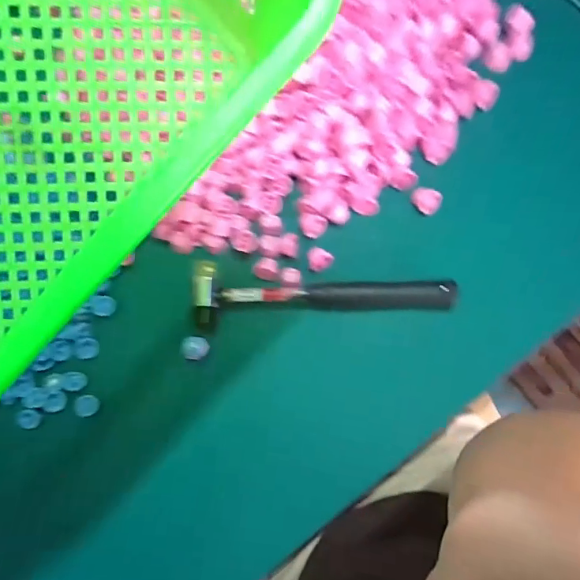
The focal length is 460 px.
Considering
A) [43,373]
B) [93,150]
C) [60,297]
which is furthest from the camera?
[43,373]

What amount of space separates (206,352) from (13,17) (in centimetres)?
25.6

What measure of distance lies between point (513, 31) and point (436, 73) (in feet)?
0.272

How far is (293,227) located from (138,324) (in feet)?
0.573

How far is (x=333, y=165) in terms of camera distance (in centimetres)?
45.9

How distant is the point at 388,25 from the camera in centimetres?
46.3

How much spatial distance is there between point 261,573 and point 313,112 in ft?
1.440

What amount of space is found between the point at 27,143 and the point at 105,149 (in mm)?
42

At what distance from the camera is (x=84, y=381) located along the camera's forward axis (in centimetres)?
42.7

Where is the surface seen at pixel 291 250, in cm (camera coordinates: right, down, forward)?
(0.1, -3.2, 45.3)

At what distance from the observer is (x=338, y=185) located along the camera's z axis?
454 millimetres

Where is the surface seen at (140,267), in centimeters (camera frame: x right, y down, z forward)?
(-14.4, -1.6, 45.2)

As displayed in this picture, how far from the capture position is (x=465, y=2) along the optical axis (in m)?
0.484

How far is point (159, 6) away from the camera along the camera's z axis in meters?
0.292

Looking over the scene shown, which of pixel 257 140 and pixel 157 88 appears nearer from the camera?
pixel 157 88

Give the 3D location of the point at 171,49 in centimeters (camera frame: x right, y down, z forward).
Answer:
(-6.8, -13.1, 29.2)

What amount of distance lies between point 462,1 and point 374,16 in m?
0.090

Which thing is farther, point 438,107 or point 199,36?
point 438,107

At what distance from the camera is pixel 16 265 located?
0.901 feet

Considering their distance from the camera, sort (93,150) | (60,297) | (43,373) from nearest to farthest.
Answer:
(60,297), (93,150), (43,373)

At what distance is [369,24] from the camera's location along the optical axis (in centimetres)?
45.9

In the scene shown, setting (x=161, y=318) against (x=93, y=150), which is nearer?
(x=93, y=150)

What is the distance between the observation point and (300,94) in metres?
0.455
